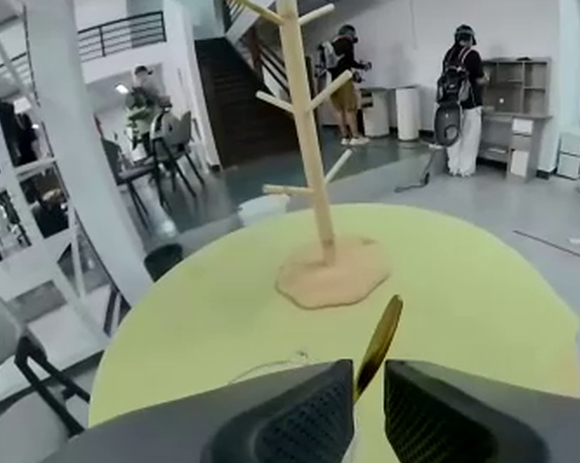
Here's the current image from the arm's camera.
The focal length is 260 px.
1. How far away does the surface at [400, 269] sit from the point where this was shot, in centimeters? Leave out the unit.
33.7
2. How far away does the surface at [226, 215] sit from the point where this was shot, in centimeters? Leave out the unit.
194.1
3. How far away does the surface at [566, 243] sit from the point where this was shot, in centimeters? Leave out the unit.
109.3
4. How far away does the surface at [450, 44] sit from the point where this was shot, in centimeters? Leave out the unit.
234.5
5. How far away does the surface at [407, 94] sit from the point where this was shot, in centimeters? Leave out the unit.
289.5
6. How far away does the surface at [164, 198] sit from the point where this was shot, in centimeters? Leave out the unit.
249.0
